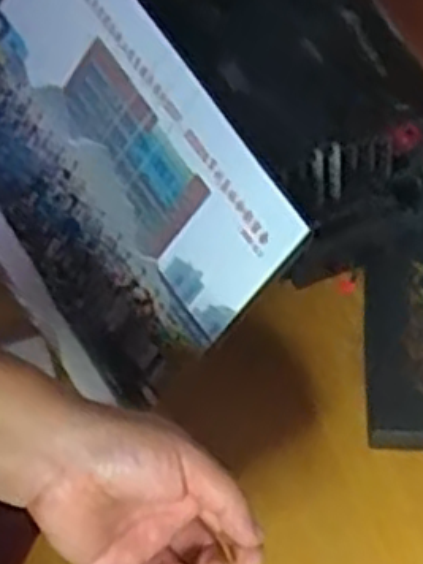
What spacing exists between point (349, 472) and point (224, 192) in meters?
0.212

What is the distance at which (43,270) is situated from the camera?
678 millimetres

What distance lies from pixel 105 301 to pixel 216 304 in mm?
92

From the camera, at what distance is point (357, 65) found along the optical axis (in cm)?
64.9

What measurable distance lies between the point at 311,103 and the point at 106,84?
0.435ft

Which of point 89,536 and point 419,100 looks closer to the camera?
point 89,536

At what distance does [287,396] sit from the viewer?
679 mm

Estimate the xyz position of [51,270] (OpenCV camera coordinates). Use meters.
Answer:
(-0.109, -0.008, 0.673)

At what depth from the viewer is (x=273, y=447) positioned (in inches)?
26.42

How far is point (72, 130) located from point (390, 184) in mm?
214

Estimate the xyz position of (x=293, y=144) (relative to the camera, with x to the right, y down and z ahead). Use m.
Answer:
(0.052, -0.086, 0.619)

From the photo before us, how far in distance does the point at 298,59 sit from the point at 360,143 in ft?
0.235

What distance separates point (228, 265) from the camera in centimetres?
57.2

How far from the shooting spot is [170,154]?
0.606 m

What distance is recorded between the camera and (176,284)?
1.967 ft

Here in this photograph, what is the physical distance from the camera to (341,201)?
61.9 centimetres

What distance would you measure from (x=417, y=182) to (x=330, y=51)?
10.5 cm

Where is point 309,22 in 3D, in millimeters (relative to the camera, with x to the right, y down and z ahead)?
(66, -172, 663)

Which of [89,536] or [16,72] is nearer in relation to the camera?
[89,536]

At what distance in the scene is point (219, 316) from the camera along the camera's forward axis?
579 millimetres
